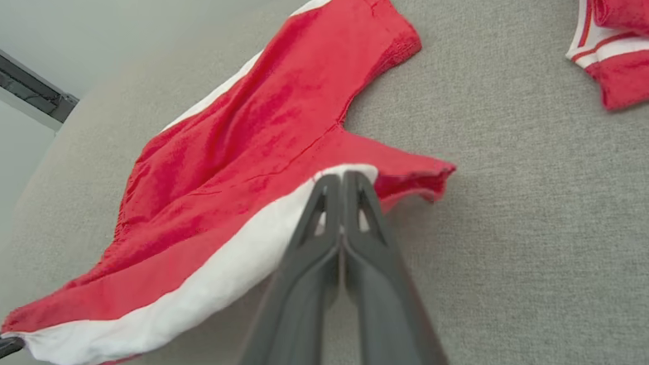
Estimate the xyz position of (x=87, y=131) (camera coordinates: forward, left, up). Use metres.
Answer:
(0.624, 0.364, 0.079)

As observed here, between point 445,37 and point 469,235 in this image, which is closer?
point 469,235

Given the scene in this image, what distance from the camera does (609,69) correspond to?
217mm

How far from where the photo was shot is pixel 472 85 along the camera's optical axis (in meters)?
0.28

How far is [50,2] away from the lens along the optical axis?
0.99 m

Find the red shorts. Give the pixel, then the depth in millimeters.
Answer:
(246, 146), 361 millimeters

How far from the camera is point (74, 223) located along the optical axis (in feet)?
1.62

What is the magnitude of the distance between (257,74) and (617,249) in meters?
0.31

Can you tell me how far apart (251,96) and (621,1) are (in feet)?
0.93

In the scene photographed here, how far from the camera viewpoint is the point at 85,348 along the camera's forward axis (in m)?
0.25

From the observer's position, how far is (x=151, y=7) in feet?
3.15

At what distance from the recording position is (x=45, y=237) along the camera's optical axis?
524mm

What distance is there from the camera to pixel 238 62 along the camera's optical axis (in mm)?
466

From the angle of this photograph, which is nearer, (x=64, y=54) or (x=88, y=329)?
(x=88, y=329)

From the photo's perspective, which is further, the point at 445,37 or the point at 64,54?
the point at 64,54

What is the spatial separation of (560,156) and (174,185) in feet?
1.00

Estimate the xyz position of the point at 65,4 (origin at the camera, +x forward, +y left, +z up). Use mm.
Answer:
(993, 653, 449)

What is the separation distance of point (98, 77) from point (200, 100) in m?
0.98
